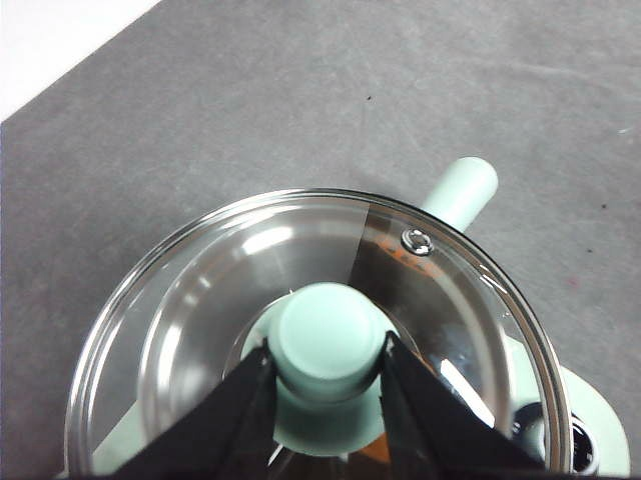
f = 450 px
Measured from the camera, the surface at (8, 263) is 14.5 inches away.
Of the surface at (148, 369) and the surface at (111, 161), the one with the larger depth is the surface at (111, 161).
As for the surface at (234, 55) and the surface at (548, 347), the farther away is the surface at (234, 55).
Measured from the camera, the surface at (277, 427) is 4.7 inches away.
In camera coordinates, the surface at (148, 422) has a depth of 6.0 inches.
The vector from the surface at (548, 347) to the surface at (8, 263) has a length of 15.6 inches.
